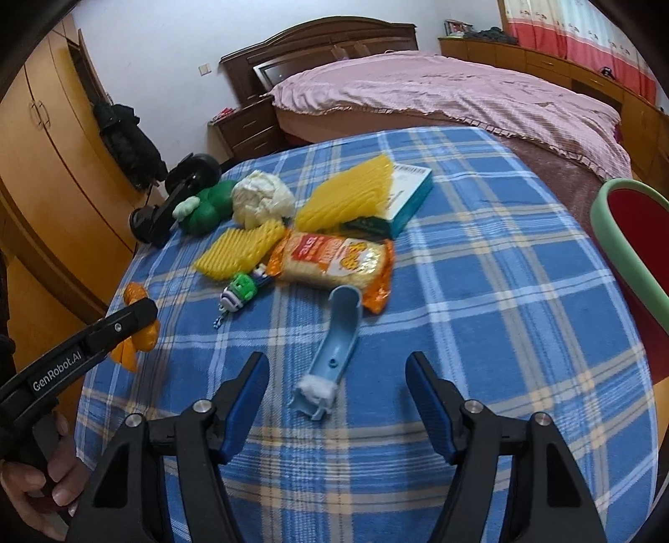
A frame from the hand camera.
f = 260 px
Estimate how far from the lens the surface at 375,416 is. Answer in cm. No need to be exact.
12 centimeters.
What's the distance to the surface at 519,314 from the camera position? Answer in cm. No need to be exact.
13 centimeters.
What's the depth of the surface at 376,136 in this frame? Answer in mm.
327 millimeters.
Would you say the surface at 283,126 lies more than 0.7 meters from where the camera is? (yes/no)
Yes.
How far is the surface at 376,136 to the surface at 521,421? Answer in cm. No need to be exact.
38 centimeters.
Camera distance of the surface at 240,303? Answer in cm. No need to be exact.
18 centimeters.
